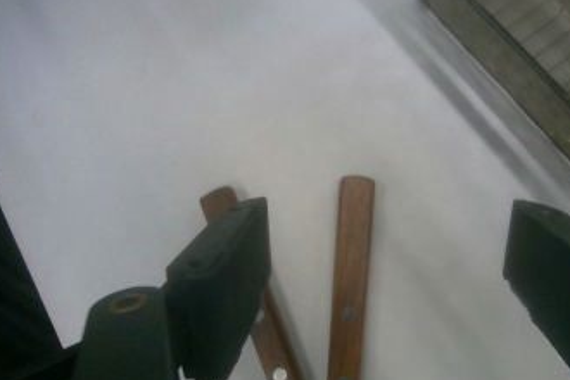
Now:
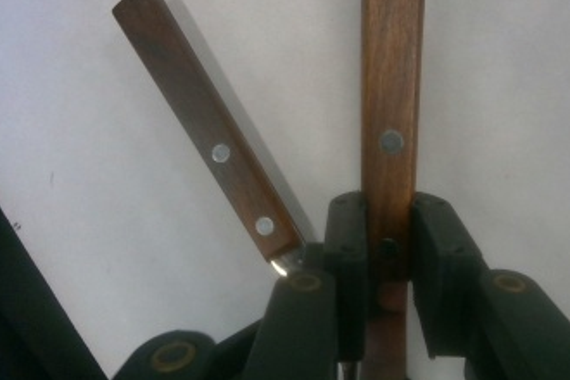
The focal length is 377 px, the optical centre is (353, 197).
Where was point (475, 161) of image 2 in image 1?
[436, 319]
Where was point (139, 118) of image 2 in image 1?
hidden
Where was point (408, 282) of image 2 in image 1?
out of view
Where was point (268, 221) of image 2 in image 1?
[282, 372]
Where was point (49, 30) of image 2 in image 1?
[129, 221]
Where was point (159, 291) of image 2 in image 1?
out of view
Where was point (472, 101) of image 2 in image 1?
[430, 275]
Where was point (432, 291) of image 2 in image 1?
out of view
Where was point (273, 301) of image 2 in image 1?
on the gripper
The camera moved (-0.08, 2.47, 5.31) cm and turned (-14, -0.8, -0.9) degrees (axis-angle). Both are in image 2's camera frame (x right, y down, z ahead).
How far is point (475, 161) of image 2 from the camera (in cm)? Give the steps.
Same point in image 1: (436, 319)
Lens distortion: small
Without the rotation = (436, 319) rotated by (14, 0.8, 0.9) degrees = (436, 224)
Parallax in y = 224 - 161 = 63 px
Pixels from centre = 224 - 197 = 27 px
Depth = (focal length · move down - pixels from centre · move ahead) / parallax = (377 · 2.47 - 27 · 5.31) / 63 = (931.19 - 143.37) / 63 = 787.82 / 63 = 12.5 cm
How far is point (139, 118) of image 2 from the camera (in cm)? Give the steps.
Same point in image 1: hidden, so can't triangulate
Estimated depth ≈ 13.1 cm
